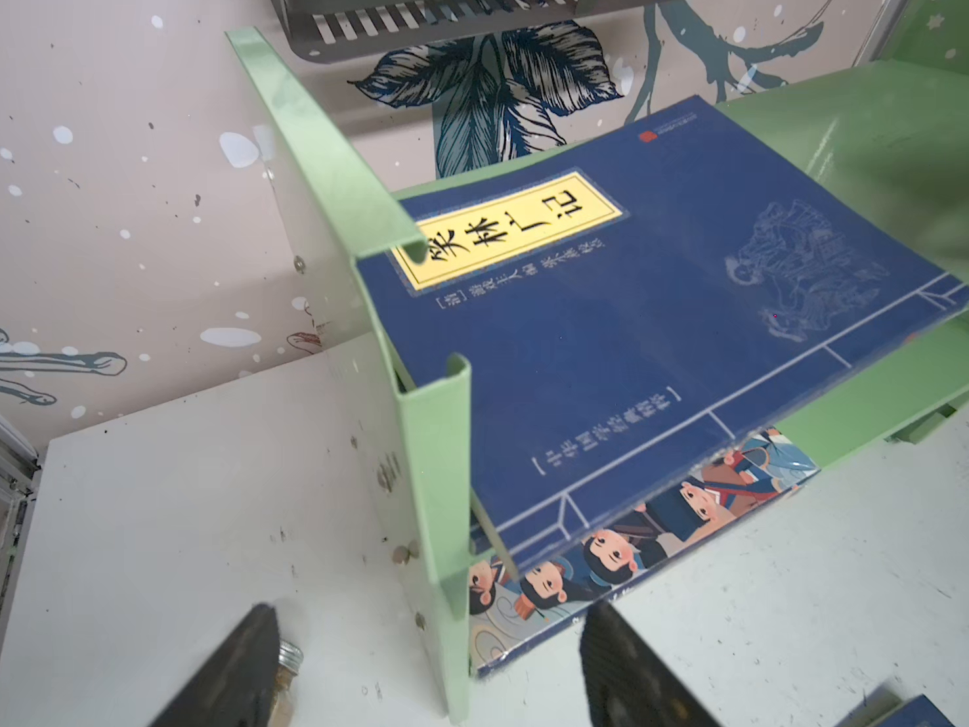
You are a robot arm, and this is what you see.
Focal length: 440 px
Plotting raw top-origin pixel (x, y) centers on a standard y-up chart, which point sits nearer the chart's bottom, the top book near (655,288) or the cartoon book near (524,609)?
The top book

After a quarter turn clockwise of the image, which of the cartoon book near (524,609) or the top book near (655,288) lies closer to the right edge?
The top book

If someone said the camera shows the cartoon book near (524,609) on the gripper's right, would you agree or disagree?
Agree

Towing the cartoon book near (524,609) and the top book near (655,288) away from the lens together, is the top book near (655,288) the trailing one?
Yes

